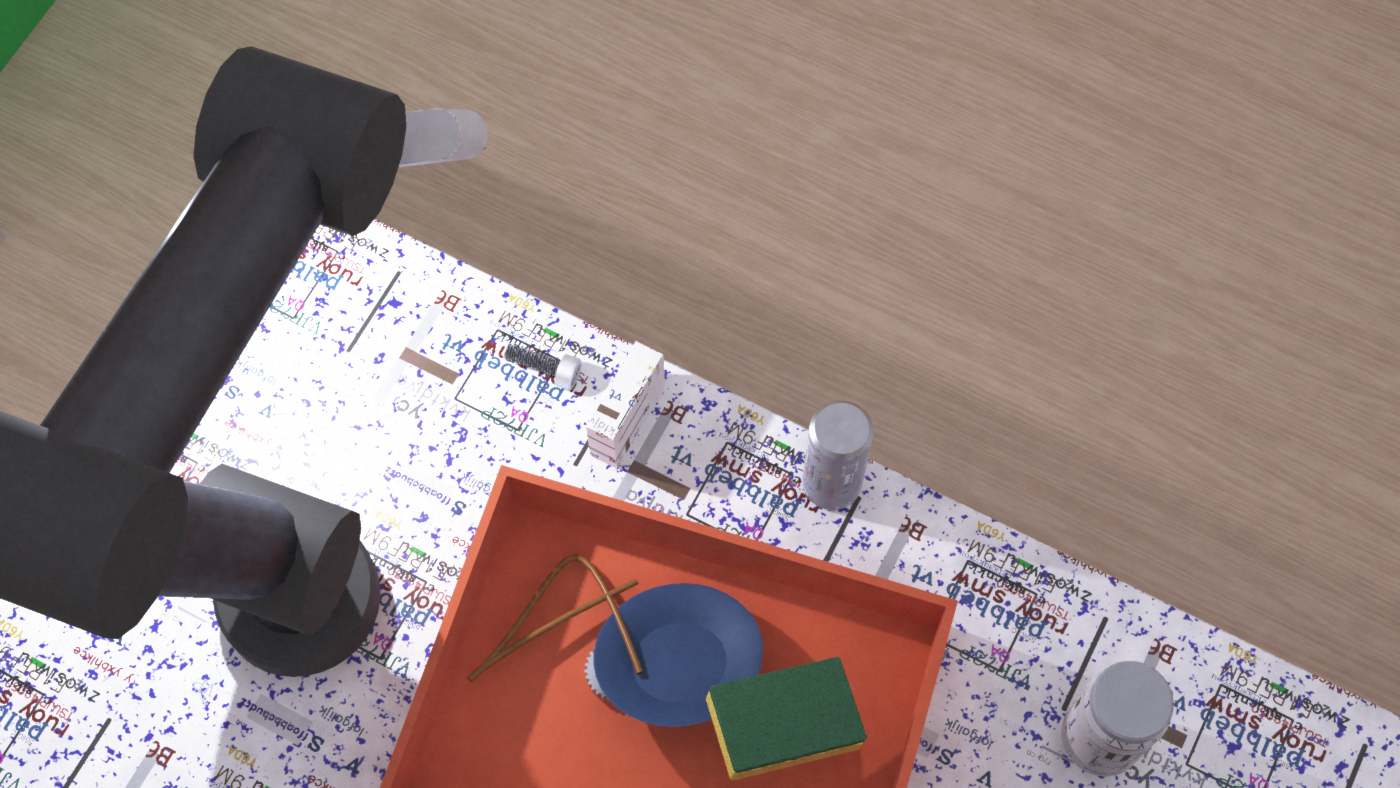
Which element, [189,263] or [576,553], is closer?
[189,263]

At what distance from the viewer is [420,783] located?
1629 mm

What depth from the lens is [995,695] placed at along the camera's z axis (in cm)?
166.1

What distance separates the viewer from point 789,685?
5.191 ft

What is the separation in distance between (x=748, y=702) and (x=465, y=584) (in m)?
0.255

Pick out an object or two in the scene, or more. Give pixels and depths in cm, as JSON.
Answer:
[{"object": "sponge", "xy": [785, 718], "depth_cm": 156.8}, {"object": "box", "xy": [626, 405], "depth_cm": 168.3}]

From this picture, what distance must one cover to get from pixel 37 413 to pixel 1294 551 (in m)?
1.649

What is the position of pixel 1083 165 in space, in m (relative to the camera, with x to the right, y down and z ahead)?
(0.534, -0.318, 2.725)

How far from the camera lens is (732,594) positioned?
5.548ft

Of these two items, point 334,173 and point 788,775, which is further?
point 788,775

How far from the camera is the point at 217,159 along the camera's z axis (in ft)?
4.480

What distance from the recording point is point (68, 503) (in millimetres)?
1121

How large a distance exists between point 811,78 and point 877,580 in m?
1.304

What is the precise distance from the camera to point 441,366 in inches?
69.90

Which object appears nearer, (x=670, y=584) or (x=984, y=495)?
(x=670, y=584)

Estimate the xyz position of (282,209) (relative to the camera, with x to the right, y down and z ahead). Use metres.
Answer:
(-0.281, -0.124, 1.316)

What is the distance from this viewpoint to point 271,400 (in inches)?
69.40

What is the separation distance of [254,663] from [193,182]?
4.033 feet
